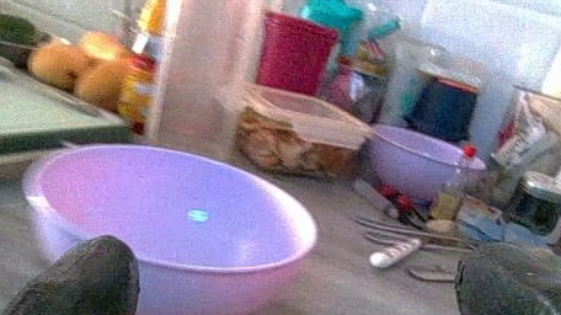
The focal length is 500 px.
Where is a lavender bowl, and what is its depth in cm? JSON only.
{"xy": [219, 239], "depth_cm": 31.5}
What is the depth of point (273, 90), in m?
0.607
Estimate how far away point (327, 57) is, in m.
0.628
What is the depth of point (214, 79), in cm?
44.8
